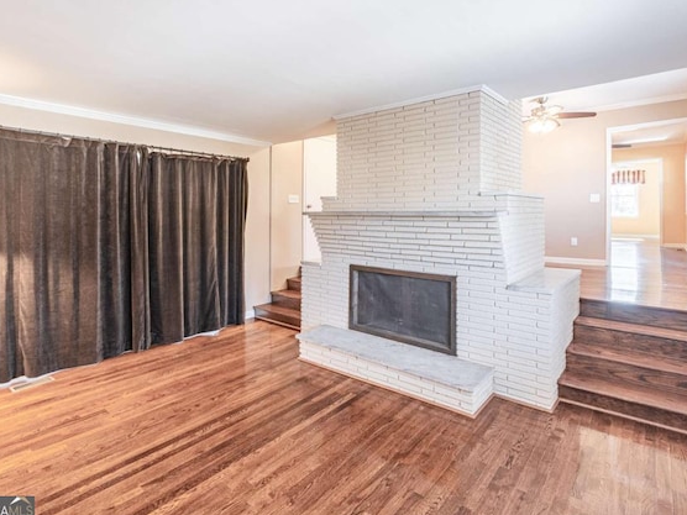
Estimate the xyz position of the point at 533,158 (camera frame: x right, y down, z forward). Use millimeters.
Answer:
(3047, -1585, 6422)

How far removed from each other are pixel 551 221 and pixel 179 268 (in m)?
5.47

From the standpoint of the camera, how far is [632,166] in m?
10.9

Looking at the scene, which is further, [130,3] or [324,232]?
[324,232]

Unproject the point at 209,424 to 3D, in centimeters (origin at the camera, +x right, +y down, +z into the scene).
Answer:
(-90, 112, 272)

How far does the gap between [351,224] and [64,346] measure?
9.25ft

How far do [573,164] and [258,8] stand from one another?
5.69m

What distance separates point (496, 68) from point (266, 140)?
3.14m

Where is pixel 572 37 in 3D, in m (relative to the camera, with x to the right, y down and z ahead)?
(1.27, -1.21, 2.21)

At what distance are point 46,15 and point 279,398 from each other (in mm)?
2700

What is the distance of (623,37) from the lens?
2.20 m

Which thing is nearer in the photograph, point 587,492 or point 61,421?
point 587,492

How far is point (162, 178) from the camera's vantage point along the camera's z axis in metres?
4.23

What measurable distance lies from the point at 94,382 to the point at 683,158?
36.0 feet

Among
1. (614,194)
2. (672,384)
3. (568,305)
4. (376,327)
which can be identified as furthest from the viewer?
(614,194)

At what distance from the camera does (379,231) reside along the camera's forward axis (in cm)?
373

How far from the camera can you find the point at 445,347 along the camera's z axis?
11.2 ft

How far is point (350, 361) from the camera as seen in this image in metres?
3.54

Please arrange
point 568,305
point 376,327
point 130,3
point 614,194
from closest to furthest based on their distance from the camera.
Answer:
point 130,3 → point 568,305 → point 376,327 → point 614,194

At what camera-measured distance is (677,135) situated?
7.50 metres

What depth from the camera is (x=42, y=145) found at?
3444mm

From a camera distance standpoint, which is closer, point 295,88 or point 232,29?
point 232,29

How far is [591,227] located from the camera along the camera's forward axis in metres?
5.99
